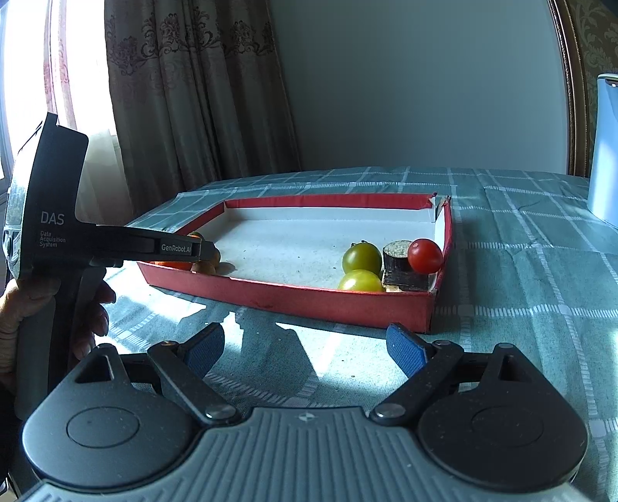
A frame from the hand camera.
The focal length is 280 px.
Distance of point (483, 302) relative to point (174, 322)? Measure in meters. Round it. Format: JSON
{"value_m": 0.26}

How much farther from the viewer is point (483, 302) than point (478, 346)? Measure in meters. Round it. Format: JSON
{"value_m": 0.03}

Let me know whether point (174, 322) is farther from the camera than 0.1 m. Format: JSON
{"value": true}

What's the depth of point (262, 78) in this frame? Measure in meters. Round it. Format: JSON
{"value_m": 1.16}

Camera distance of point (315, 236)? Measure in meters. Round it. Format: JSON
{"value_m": 0.34}

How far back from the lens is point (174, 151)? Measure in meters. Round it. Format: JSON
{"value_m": 0.93}

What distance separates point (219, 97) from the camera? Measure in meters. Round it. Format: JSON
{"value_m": 0.97}

